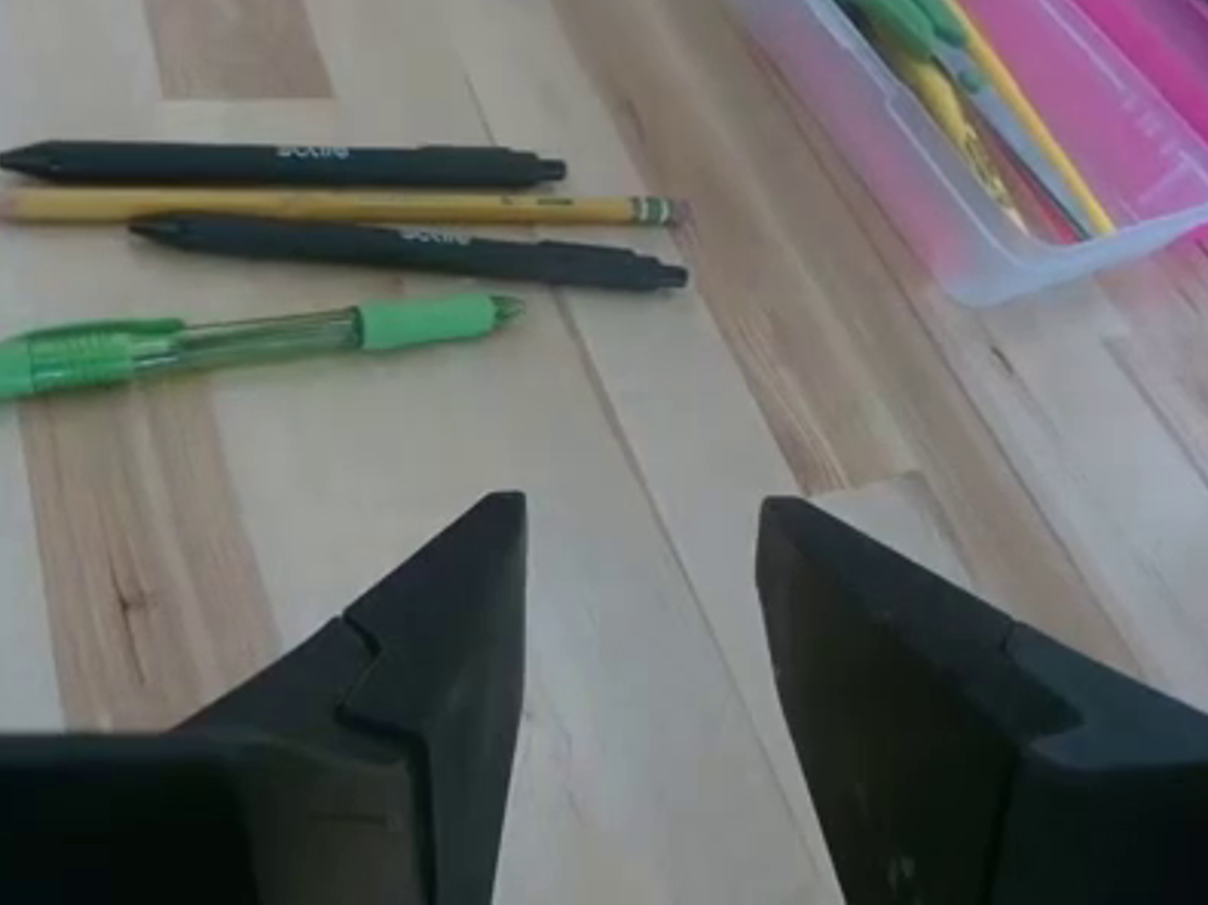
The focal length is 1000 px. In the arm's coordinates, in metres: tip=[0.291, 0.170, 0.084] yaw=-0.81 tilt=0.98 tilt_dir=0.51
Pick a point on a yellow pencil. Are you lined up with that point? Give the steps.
Yellow pencil: pixel (322, 203)
Going straight down, the gripper lands at: (415, 739)
Error right in the image ≈ -0.034 m
Error up in the image ≈ 0.129 m
Image right, in the arm's axes = (cos(yaw), sin(yaw)) = (cos(-0.81), sin(-0.81)) = (0.689, -0.724)
Image up, in the arm's axes = (-sin(yaw), cos(yaw)) = (0.724, 0.689)
Move = error right × image right + error up × image up = -0.034 × (0.689, -0.724) + 0.129 × (0.724, 0.689) = (0.070, 0.113) m
Goal = tip + move = (0.291, 0.170) + (0.070, 0.113) = (0.361, 0.283) m
Distance to move = √(0.070² + 0.113²) = 0.133 m
Lined up (within 0.02 m)? 0.133 ≥ 0.02, so no
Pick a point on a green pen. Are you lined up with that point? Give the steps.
Green pen: pixel (185, 353)
Going straight down, the gripper lands at: (415, 739)
Error right in the image ≈ -0.058 m
Error up in the image ≈ 0.076 m
Image right, in the arm's axes = (cos(yaw), sin(yaw)) = (cos(-0.81), sin(-0.81)) = (0.689, -0.724)
Image up, in the arm's axes = (-sin(yaw), cos(yaw)) = (0.724, 0.689)
Move = error right × image right + error up × image up = -0.058 × (0.689, -0.724) + 0.076 × (0.724, 0.689) = (0.015, 0.094) m
Goal = tip + move = (0.291, 0.170) + (0.015, 0.094) = (0.306, 0.264) m
Distance to move = √(0.015² + 0.094²) = 0.095 m
Lined up (within 0.02 m)? 0.095 ≥ 0.02, so no
